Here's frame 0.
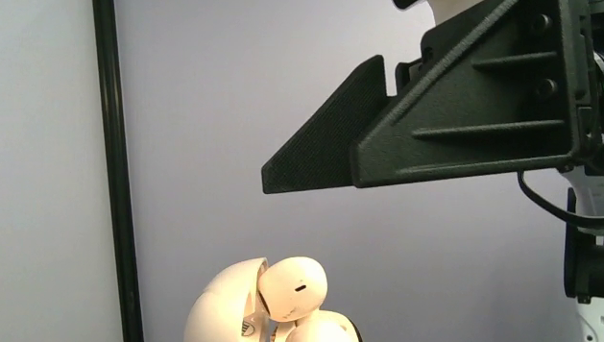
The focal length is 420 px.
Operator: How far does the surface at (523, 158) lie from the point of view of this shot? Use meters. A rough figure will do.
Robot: 0.12 meters
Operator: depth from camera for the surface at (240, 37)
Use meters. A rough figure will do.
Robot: 0.78 meters
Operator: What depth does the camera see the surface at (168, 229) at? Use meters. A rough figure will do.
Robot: 0.84 meters
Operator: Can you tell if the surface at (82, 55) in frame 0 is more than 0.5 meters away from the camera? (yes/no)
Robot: yes
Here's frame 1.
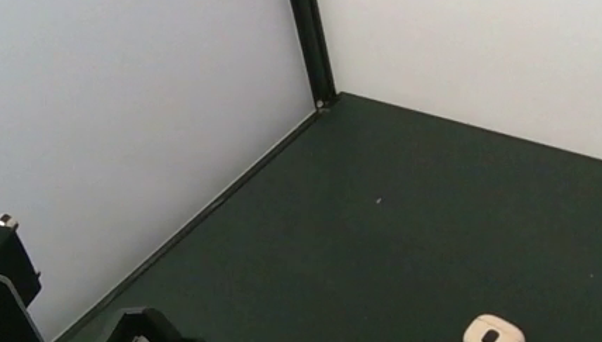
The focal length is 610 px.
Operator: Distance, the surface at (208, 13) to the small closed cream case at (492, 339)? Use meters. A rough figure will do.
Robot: 0.54 meters
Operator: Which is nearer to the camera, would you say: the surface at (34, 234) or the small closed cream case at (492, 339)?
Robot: the small closed cream case at (492, 339)
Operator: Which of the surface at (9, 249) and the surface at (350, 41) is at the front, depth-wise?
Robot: the surface at (9, 249)
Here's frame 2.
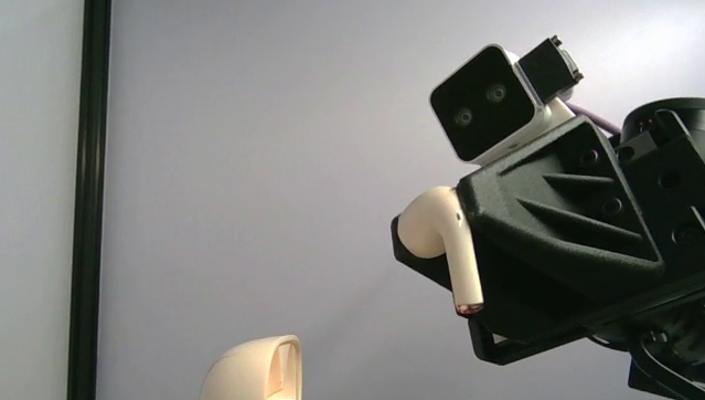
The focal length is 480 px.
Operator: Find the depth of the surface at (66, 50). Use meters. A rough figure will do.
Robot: 0.75 meters
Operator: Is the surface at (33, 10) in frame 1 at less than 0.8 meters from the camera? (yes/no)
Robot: yes
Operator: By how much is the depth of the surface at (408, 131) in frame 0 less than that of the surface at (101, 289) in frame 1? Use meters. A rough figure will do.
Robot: 0.67 meters
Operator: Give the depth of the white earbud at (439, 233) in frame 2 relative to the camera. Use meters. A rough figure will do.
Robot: 0.11 meters
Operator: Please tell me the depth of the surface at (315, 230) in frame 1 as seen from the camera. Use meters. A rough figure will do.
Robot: 0.75 meters
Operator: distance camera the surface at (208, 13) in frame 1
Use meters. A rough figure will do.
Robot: 0.82 meters
